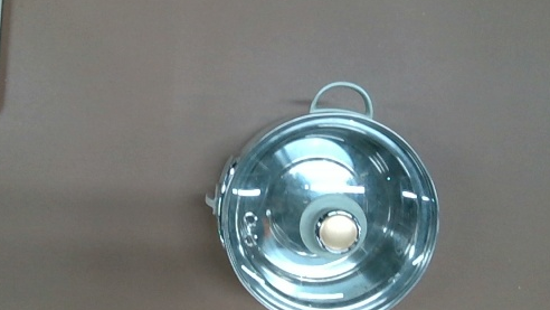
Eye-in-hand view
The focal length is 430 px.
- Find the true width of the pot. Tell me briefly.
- About 23.8 cm, judging by the image.
